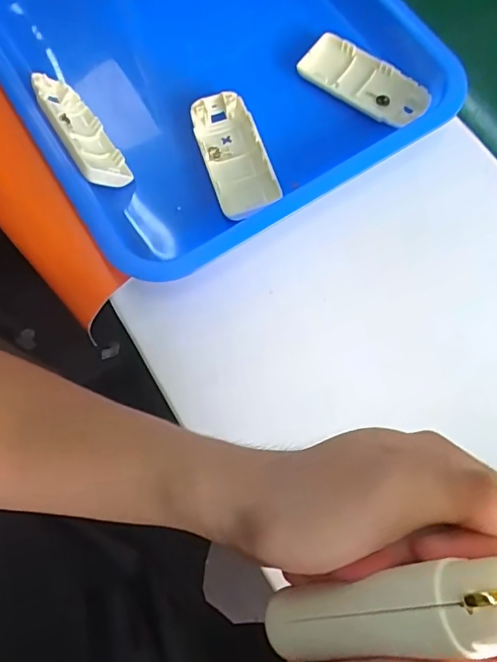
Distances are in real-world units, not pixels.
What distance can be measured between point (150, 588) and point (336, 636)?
291mm

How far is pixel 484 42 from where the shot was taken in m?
1.28

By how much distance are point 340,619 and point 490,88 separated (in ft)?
5.08

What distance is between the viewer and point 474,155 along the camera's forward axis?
16.81 inches

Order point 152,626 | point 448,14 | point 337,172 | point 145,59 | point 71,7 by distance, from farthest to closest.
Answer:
point 448,14
point 145,59
point 71,7
point 152,626
point 337,172

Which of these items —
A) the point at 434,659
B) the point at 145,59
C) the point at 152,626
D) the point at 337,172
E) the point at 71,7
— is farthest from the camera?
the point at 145,59

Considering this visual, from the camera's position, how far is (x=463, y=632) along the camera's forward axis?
0.15 metres

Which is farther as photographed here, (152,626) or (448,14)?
(448,14)

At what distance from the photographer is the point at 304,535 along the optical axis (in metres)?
0.18

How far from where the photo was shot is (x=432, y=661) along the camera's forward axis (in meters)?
0.16

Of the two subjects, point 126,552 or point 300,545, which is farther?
point 126,552

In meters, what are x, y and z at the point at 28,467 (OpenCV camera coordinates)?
(-0.117, 0.073, 0.273)

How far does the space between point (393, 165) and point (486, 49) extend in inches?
45.84

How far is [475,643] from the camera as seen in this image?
0.15 meters

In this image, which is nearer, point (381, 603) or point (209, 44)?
point (381, 603)

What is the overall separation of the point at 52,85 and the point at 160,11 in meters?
0.30

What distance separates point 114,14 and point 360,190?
1.296ft

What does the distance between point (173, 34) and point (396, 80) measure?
385 millimetres

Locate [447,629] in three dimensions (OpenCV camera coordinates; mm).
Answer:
(60, 90, 155)

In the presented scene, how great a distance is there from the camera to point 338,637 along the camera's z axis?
182mm

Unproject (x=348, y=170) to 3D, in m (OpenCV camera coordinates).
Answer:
(0.071, -0.114, 0.362)

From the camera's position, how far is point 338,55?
42.0 cm

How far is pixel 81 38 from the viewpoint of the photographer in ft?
1.96
